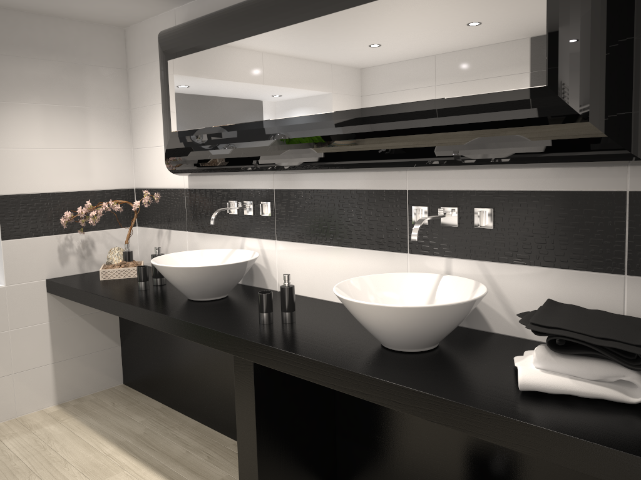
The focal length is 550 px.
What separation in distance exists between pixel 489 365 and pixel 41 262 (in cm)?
292

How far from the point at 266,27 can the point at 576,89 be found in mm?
1426

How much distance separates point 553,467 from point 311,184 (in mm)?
1598

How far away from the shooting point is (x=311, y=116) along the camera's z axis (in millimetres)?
2385

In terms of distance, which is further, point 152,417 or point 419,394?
point 152,417

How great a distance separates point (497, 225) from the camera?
212 centimetres

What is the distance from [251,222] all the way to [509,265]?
5.00 ft

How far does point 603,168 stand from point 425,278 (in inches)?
31.0

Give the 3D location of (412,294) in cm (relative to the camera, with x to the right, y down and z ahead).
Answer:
(37, 29, 226)

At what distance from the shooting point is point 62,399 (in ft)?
12.1

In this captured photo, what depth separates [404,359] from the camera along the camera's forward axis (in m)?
1.90

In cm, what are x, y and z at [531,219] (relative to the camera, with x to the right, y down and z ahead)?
(77, -1, 202)

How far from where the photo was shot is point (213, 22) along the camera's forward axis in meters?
2.83

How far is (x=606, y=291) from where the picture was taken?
1.87m

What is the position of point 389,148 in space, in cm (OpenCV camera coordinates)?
(27, -29, 217)

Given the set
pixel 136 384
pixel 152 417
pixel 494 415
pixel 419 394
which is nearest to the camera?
pixel 494 415

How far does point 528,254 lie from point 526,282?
0.11 metres

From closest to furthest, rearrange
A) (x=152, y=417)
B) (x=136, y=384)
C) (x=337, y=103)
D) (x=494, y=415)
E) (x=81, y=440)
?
1. (x=494, y=415)
2. (x=337, y=103)
3. (x=81, y=440)
4. (x=152, y=417)
5. (x=136, y=384)

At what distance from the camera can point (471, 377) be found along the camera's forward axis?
172 centimetres

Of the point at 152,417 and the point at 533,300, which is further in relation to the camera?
the point at 152,417

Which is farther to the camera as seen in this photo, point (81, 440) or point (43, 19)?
point (43, 19)

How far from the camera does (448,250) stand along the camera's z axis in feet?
7.46

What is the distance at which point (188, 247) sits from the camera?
3.59m
